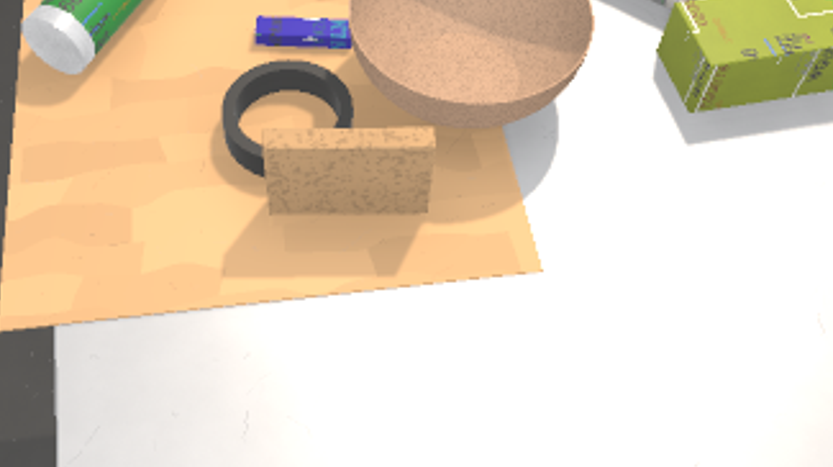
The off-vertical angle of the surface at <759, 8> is 90°.
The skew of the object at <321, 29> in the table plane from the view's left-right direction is 1°.
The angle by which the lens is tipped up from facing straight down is 34°.
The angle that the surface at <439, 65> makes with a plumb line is 90°.
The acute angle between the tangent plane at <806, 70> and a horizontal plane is 90°.
